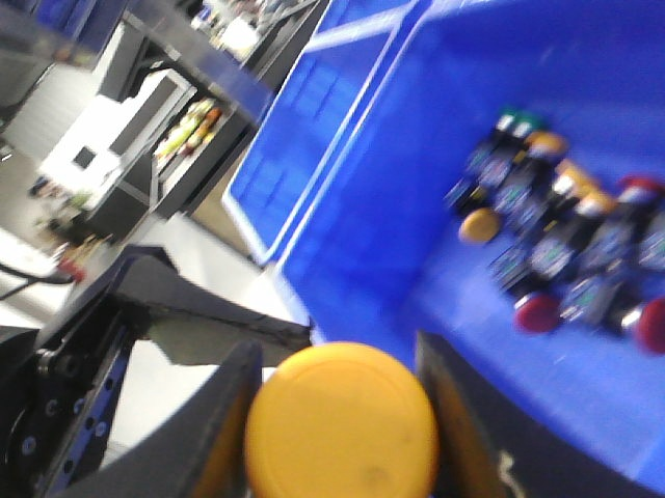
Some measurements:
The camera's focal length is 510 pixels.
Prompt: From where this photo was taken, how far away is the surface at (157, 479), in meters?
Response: Close to 0.066 m.

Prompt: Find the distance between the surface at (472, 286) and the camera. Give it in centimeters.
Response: Estimated at 53.6 cm.

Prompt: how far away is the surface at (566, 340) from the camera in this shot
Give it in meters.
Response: About 0.417 m.

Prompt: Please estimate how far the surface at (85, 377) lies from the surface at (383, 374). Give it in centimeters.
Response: It's about 13.8 cm.

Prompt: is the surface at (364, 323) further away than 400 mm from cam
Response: Yep

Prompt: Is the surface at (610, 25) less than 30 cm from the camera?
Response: Nope

